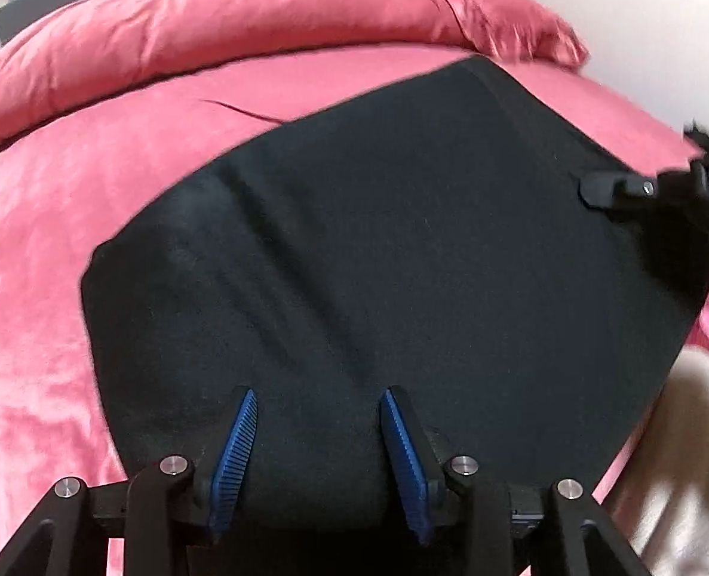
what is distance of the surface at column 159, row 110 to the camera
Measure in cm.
42.3 cm
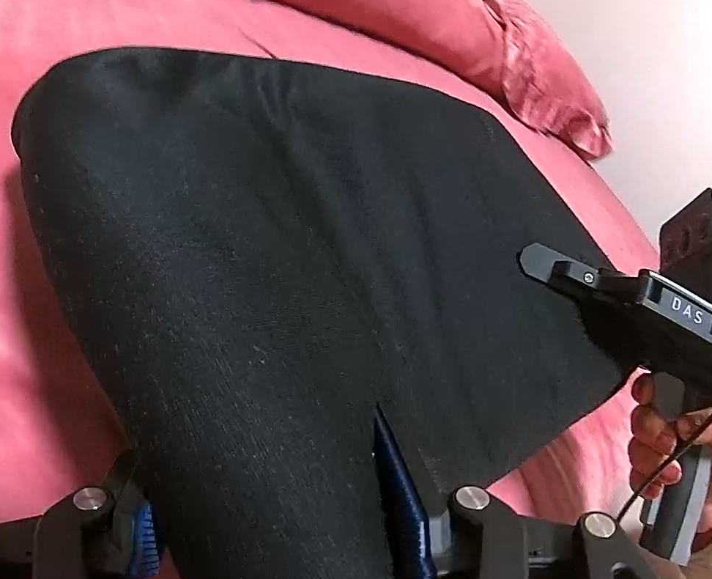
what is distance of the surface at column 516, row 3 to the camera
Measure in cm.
90.2 cm
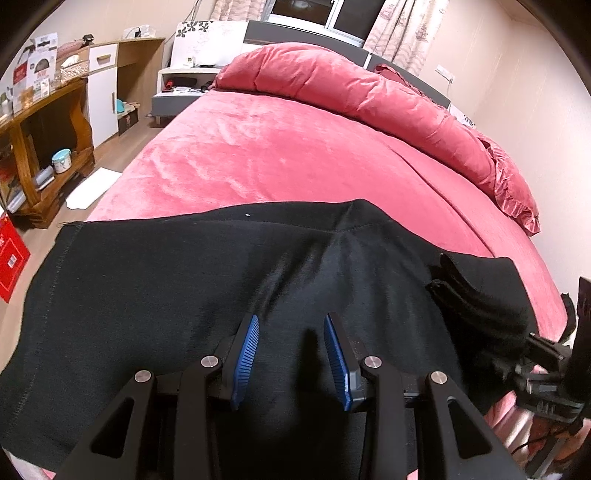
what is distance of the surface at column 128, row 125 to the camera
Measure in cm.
120.0 cm
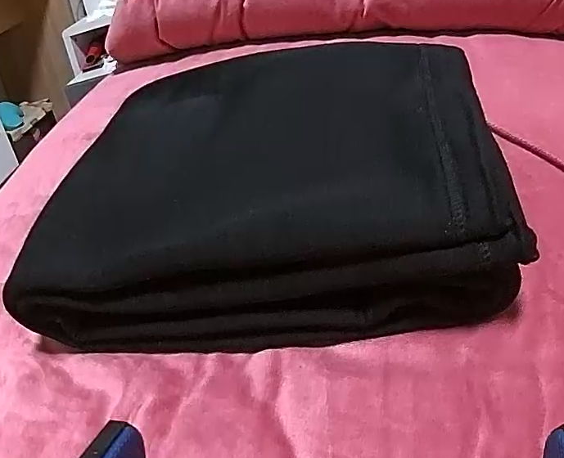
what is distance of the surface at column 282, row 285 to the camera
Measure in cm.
24.8 cm
